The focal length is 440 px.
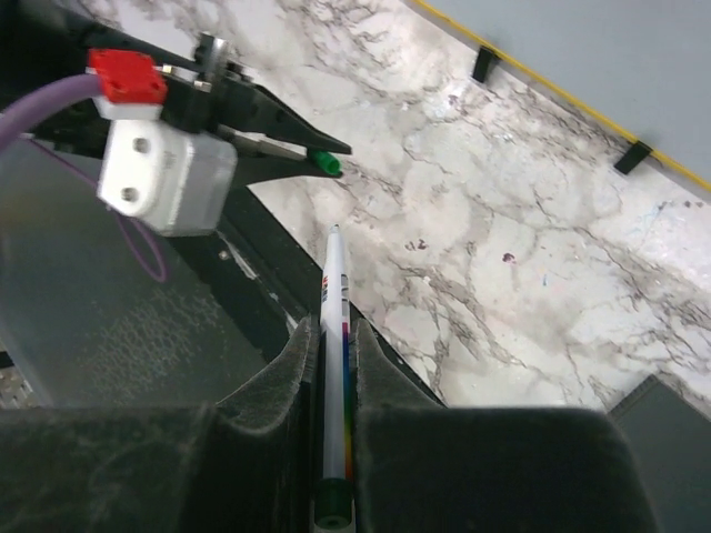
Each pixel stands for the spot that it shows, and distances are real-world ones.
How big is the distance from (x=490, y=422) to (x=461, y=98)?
40.4 centimetres

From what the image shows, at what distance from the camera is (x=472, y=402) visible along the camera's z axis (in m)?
0.404

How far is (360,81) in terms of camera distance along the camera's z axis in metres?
0.430

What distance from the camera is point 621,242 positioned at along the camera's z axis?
0.348m

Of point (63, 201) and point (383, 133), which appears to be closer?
point (383, 133)

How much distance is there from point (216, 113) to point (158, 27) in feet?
1.425

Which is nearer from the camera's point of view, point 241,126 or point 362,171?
point 241,126

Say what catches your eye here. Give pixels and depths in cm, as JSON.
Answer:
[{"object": "green cap", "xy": [327, 163], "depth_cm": 28.8}, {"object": "white marker", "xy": [336, 273], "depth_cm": 16.8}, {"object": "marble table", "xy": [500, 277], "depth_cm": 38.7}, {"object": "yellow-framed whiteboard", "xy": [621, 57], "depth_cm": 27.9}]

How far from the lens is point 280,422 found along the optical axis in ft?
0.210

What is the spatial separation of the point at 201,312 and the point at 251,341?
0.080 m

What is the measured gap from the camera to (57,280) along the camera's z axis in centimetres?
64.0

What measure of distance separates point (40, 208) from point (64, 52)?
0.564 metres

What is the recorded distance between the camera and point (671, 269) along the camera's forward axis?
1.099ft

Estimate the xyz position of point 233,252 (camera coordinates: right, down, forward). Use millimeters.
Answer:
(-145, -20, 503)

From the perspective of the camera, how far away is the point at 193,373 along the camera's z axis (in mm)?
538

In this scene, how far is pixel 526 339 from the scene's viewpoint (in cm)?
38.1

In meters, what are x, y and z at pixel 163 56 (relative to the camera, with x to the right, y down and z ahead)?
(-0.103, -0.113, 0.227)
